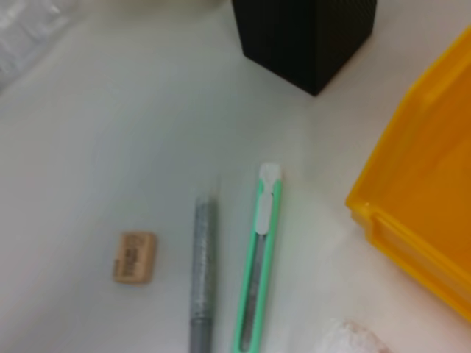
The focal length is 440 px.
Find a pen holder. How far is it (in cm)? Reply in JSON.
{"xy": [305, 37], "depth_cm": 28.0}
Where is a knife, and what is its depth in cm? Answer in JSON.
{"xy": [259, 257], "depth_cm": 27.2}
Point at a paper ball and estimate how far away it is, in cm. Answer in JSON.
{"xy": [346, 340], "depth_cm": 25.1}
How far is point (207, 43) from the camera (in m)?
0.36
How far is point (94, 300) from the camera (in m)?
0.29
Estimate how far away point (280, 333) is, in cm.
26.1
